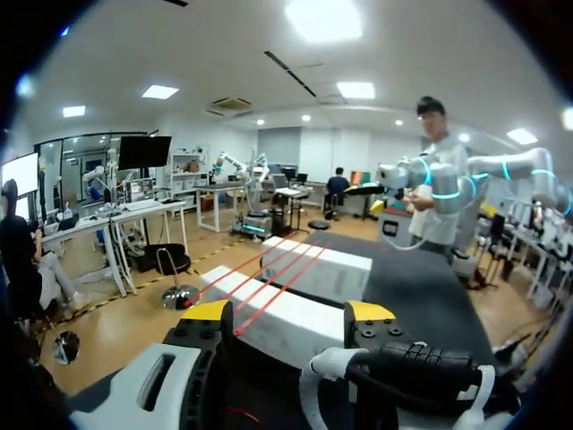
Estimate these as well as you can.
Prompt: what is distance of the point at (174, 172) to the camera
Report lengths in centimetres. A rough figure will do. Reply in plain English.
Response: The distance from the camera to the point at (174, 172) is 378 cm.

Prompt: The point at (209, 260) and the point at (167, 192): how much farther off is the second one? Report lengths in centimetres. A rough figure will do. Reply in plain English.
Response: Behind the point at (209, 260), at a greater camera distance, sits the point at (167, 192), by 171 cm.

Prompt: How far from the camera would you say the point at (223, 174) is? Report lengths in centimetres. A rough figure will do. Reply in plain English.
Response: The point at (223, 174) lies at roughly 539 cm from the camera.

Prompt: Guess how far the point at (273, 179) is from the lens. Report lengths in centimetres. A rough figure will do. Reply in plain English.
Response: From the viewpoint of this photo, the point at (273, 179) is 263 cm away.

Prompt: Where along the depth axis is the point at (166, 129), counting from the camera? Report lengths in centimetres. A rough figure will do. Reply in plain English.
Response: The range from the camera to the point at (166, 129) is 351 cm.

